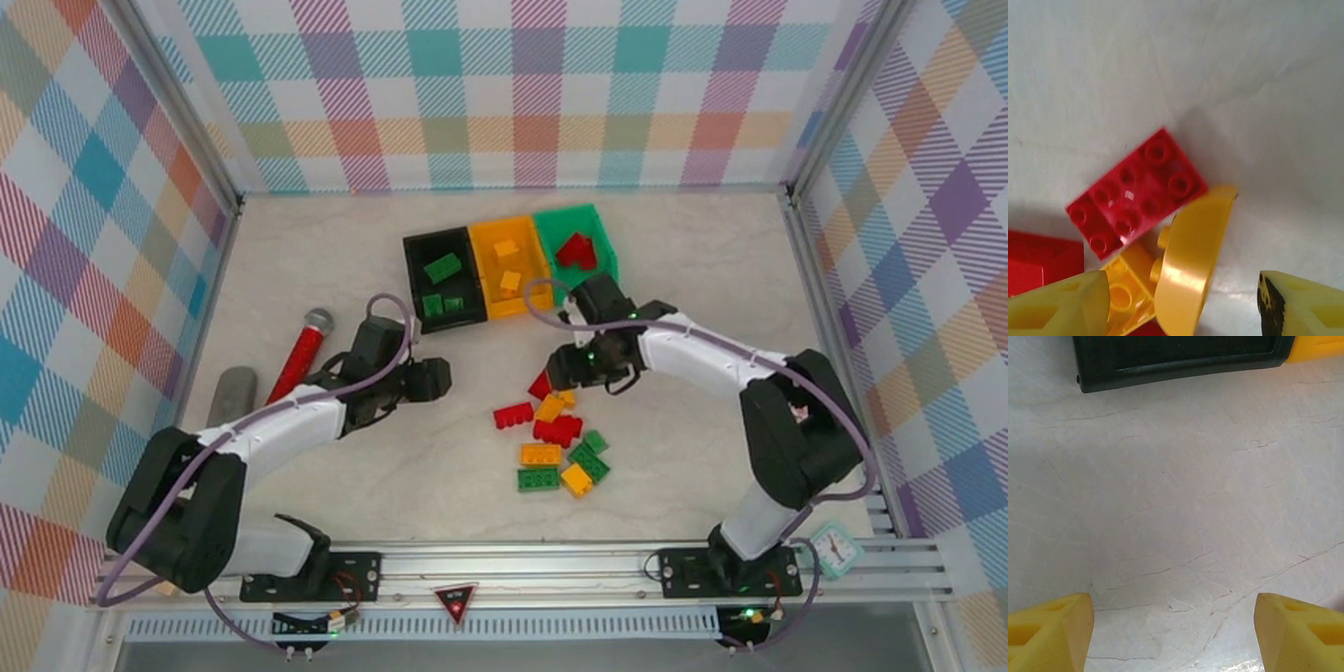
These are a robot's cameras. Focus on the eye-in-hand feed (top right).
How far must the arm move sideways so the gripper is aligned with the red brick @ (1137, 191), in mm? 19 left
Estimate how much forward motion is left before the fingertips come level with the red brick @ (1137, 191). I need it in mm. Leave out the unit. 44
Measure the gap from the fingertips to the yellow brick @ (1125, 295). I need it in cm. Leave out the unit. 5.6
